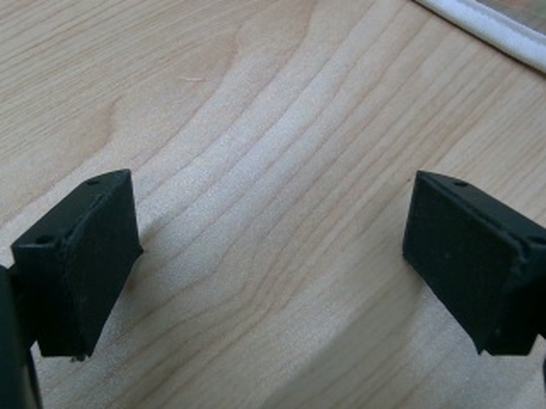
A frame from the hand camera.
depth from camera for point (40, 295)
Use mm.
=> 61 mm
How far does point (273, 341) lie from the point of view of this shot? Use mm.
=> 93 mm
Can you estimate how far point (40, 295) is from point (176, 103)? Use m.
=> 0.079 m
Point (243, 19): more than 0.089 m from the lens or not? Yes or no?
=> yes
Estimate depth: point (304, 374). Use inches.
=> 3.6 in
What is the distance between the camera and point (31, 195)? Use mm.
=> 104 mm
